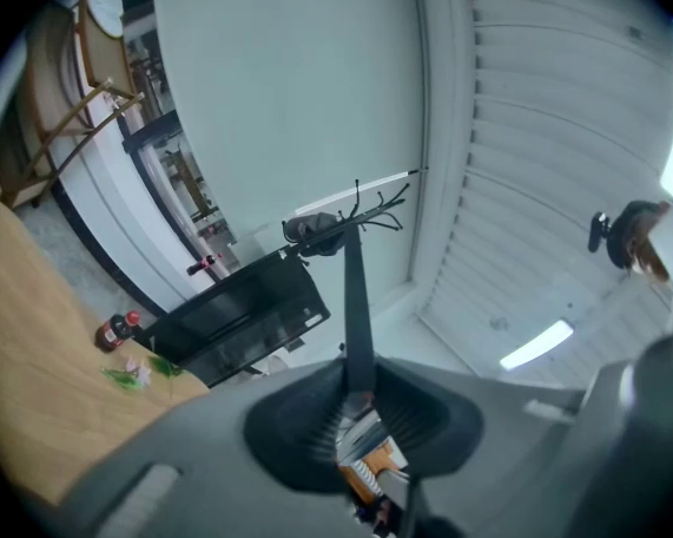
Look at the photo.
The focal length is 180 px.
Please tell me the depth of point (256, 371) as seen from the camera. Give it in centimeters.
167.5 centimeters
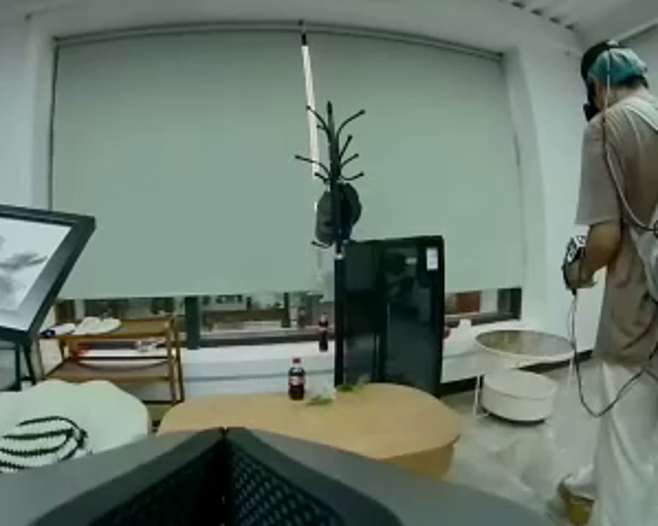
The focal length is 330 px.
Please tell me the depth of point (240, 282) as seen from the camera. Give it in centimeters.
197.4 centimeters
